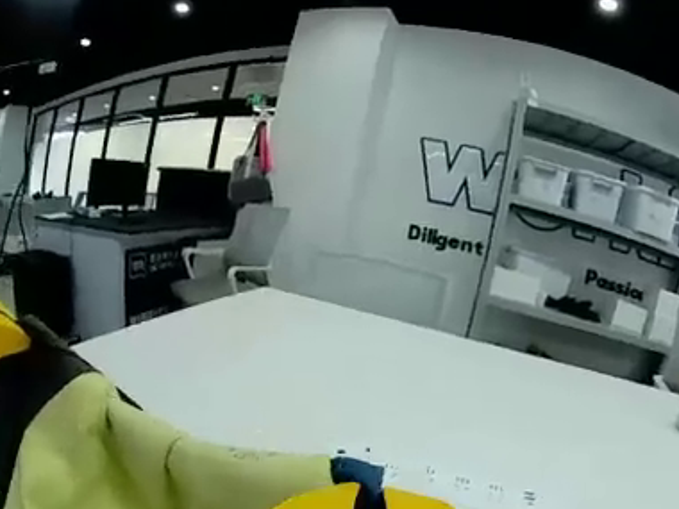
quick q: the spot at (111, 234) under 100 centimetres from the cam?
No.
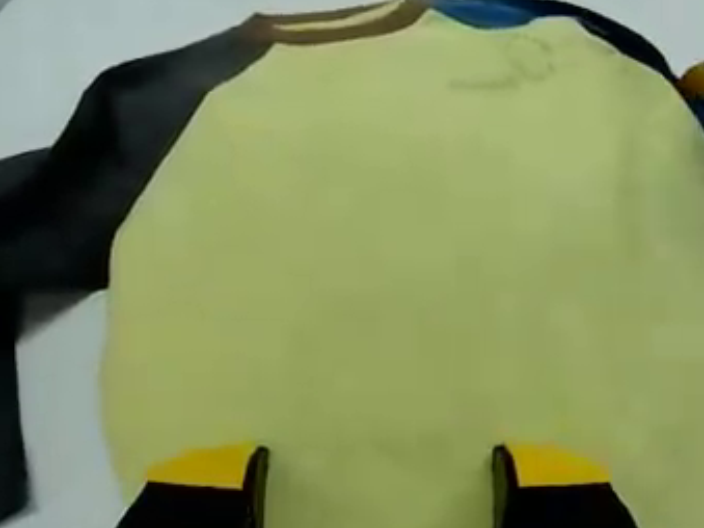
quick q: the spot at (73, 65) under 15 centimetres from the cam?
No.
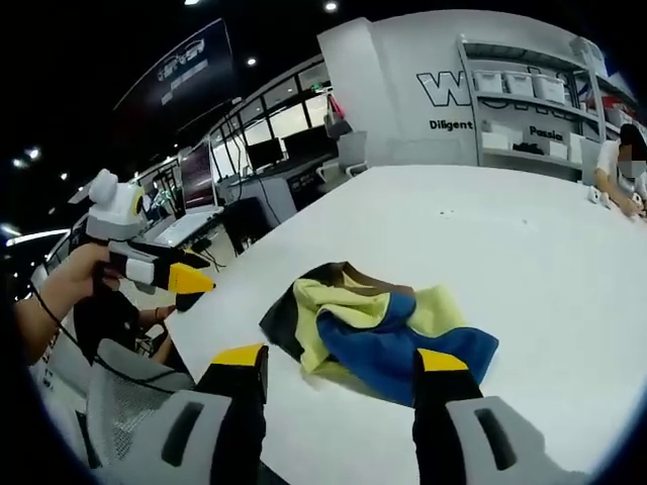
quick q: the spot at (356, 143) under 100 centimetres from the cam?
No.
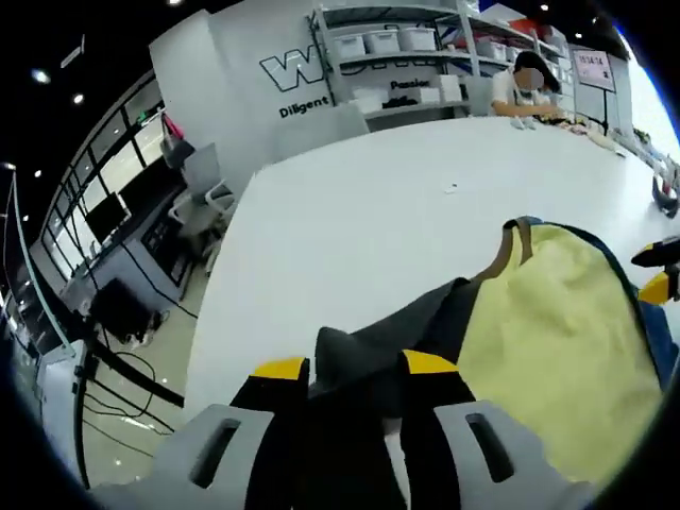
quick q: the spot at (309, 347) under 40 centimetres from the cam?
Yes.
